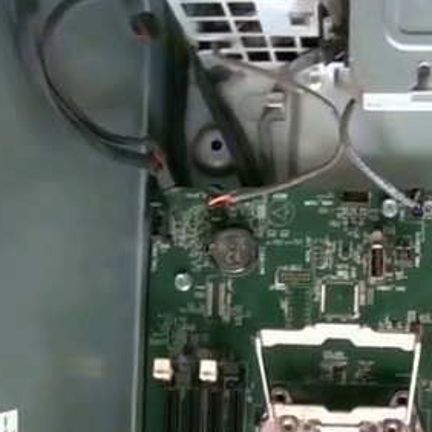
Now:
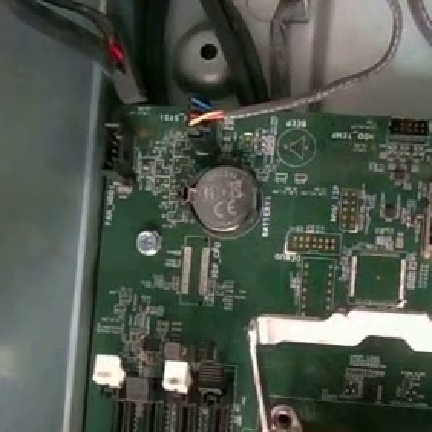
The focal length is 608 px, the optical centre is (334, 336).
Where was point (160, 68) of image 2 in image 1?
[183, 157]
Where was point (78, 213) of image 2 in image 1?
[136, 264]
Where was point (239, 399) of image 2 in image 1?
[250, 384]
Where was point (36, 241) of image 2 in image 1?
[114, 287]
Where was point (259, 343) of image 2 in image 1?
[262, 346]
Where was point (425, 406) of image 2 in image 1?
[375, 384]
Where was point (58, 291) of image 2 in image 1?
[127, 318]
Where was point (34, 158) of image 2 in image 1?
[112, 234]
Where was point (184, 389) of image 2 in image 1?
[214, 379]
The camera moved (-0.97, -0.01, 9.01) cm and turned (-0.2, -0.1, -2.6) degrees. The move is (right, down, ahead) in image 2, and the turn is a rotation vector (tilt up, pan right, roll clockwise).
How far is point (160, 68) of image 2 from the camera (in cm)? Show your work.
Same point in image 1: (183, 157)
Lens distortion: small
Without the rotation = (183, 157) rotated by (0.2, 0.1, 2.6) degrees = (192, 148)
Disparity in y = 148 - 68 = 80 px
Pixels from centre = 148 - 336 = -188 px
Depth = (focal length · move down - pixels from centre · move ahead) / disparity = (608 · (-0.01) - (-188) · 9.01) / 80 = (-6.08 - (-1693.88)) / 80 = 1687.8 / 80 = 21.1 cm
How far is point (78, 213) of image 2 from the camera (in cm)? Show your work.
Same point in image 1: (136, 264)
Lens distortion: small
Without the rotation = (136, 264) rotated by (0.2, 0.1, 2.6) degrees = (141, 253)
Disparity in x = 141 - 78 = 63 px
Pixels from centre = 141 - 334 = -193 px
Depth = (focal length · move right - pixels from centre · move ahead) / disparity = (608 · (-0.97) - (-193) · 9.01) / 63 = (-589.76 - (-1738.93)) / 63 = 1149.17 / 63 = 18.2 cm
